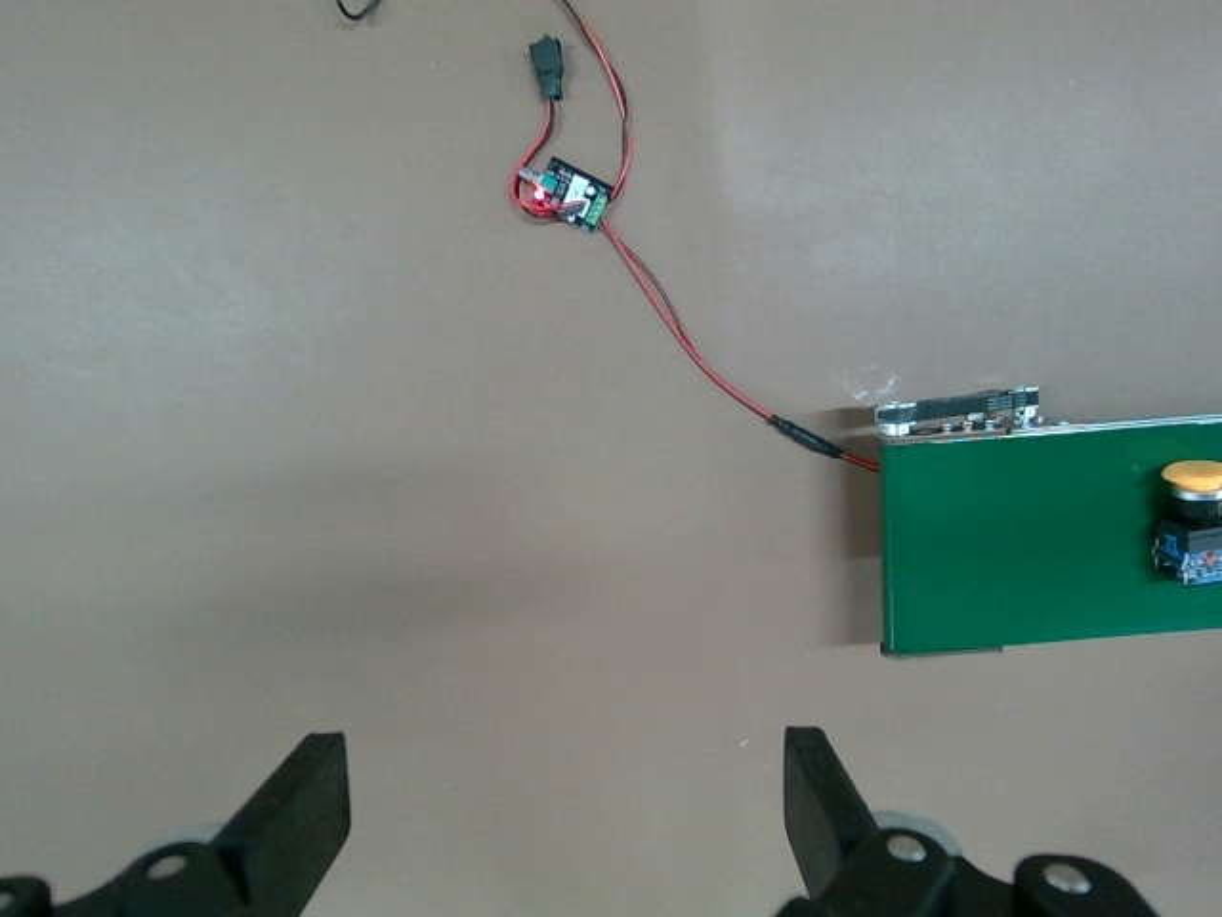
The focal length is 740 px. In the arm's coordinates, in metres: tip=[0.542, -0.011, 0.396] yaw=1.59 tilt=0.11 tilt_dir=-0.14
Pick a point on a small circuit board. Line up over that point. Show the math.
Small circuit board: pixel (579, 195)
Where the gripper would land: (612, 445)
Offset right in the picture ≈ -0.020 m
Offset up in the picture ≈ 0.178 m
Picture right, in the arm's axes = (cos(yaw), sin(yaw)) = (cos(1.59), sin(1.59)) = (-0.019, 1.000)
Picture up, in the arm's axes = (-sin(yaw), cos(yaw)) = (-1.000, -0.019)
Move = offset right × picture right + offset up × picture up = -0.020 × (-0.019, 1.000) + 0.178 × (-1.000, -0.019) = (-0.178, -0.023) m
Goal = tip + move = (0.542, -0.011) + (-0.178, -0.023) = (0.364, -0.034) m
Length of the move = √((-0.178)² + (-0.023)²) = 0.179 m
Lined up already (within 0.02 m)? 0.179 ≥ 0.02, so no
